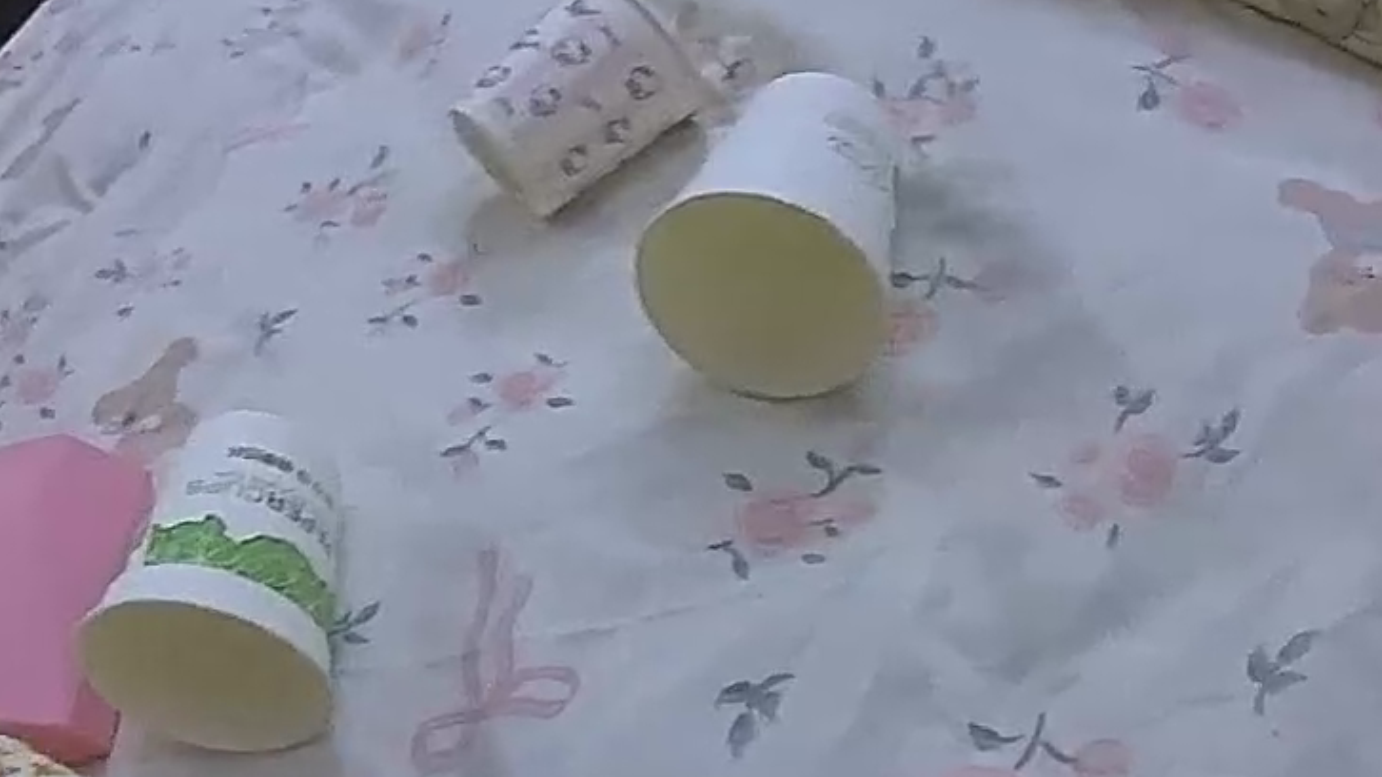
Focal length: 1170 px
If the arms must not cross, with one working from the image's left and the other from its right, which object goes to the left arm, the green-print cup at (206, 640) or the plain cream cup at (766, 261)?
The green-print cup

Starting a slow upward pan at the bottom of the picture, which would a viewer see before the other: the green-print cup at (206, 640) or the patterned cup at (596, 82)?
The green-print cup

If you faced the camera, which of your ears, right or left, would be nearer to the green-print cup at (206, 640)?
Right

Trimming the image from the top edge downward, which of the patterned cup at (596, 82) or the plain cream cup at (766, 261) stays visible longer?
The plain cream cup

